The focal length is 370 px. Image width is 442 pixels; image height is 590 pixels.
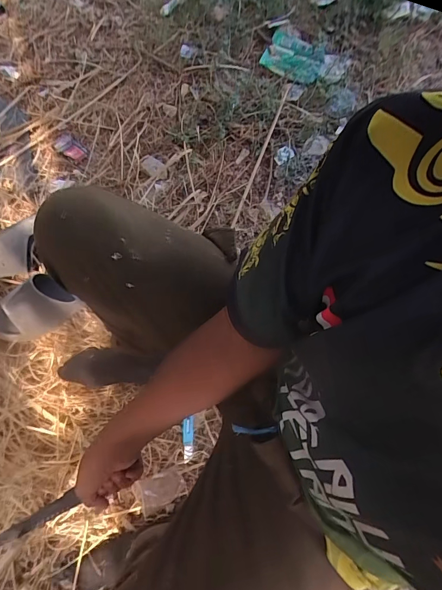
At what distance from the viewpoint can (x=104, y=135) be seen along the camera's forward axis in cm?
102.0

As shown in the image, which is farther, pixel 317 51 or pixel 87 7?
pixel 87 7

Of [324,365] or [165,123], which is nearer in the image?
[324,365]

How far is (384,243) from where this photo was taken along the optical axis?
21.5 cm

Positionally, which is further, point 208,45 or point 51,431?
point 208,45

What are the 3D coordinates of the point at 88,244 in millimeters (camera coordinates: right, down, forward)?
(-155, -59, 434)

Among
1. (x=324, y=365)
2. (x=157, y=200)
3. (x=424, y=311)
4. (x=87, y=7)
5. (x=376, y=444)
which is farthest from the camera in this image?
(x=87, y=7)

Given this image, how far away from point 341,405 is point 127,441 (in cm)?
33.5

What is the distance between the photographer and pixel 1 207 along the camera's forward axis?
96.2 centimetres

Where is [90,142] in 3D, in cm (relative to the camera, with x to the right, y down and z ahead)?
(-35.6, -41.7, 100.9)

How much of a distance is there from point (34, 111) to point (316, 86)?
77.7 centimetres

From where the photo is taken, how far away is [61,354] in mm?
824

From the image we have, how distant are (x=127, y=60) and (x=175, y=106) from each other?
0.212 metres

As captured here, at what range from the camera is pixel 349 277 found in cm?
23.4

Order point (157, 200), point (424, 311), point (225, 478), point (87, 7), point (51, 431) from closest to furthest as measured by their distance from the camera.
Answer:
point (424, 311)
point (225, 478)
point (51, 431)
point (157, 200)
point (87, 7)

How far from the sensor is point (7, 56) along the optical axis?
1.082 meters

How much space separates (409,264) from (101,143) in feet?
3.266

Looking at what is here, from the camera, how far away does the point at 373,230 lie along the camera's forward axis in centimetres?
21.7

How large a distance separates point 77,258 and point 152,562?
1.119 ft

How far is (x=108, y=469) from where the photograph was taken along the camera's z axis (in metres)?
0.507

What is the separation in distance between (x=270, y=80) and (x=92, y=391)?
88.9 cm

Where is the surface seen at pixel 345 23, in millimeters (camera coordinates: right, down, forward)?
(335, -729, 995)

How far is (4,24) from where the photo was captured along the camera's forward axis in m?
1.130
